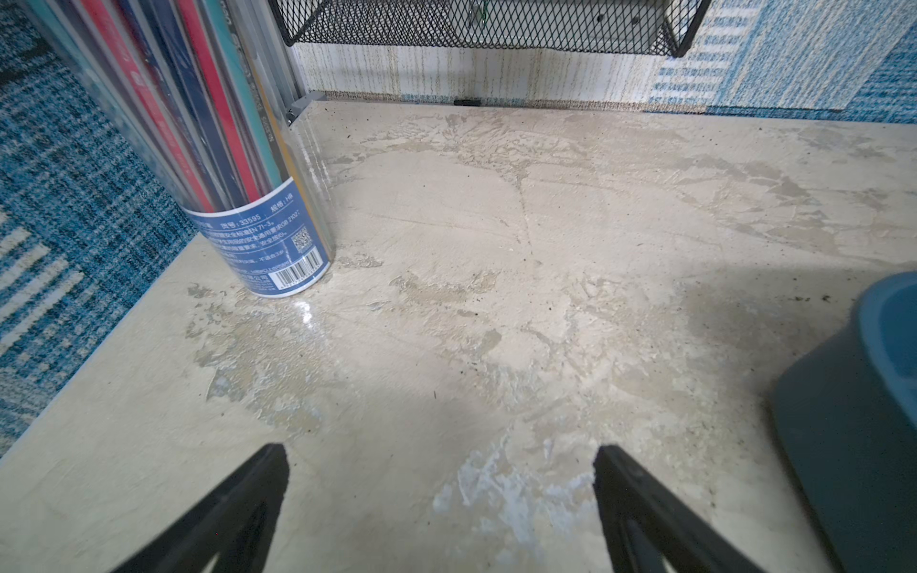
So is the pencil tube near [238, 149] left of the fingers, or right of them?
left
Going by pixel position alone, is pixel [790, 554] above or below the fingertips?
below
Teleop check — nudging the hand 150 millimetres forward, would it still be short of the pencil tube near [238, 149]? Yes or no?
no
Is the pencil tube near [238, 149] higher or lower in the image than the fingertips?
higher
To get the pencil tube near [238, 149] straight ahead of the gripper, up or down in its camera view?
up
